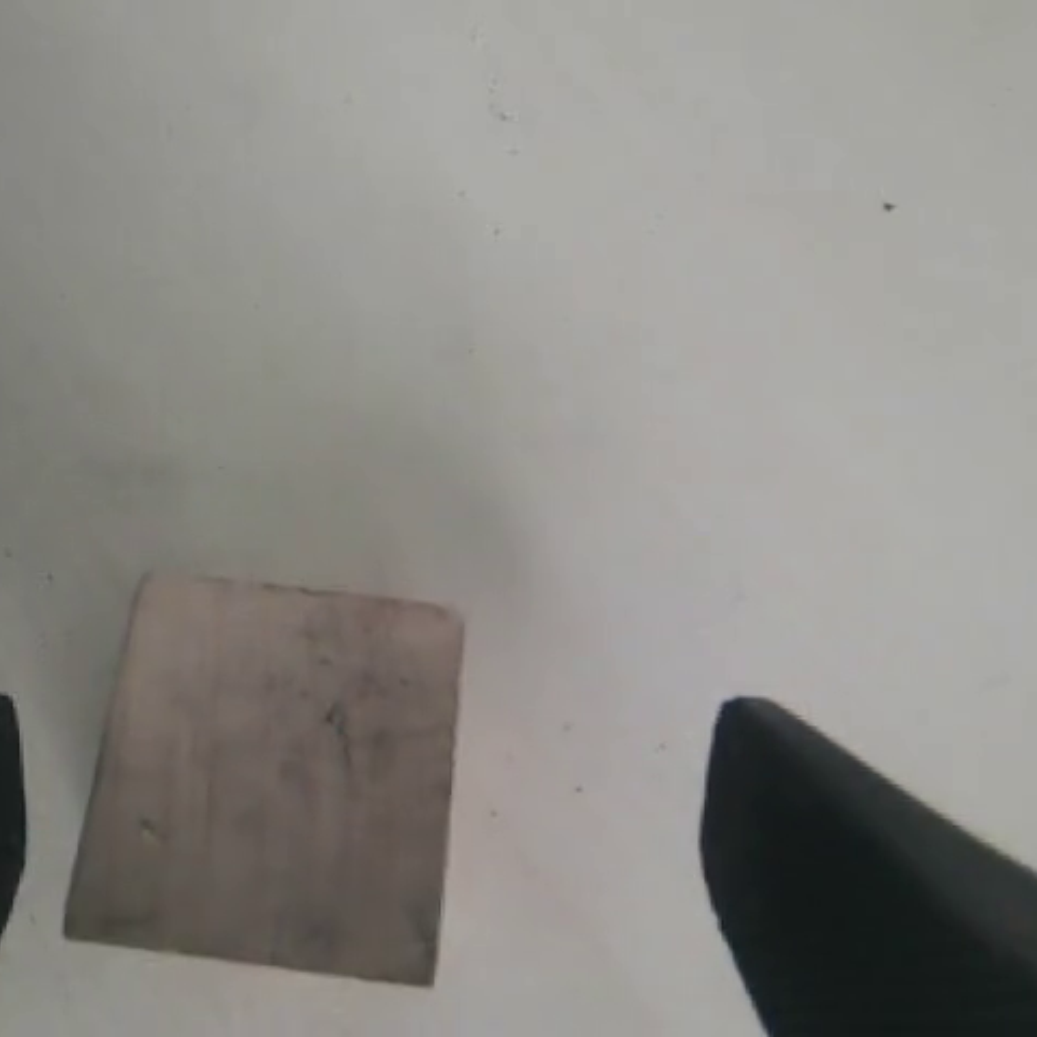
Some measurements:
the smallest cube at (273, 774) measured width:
0.039 meters
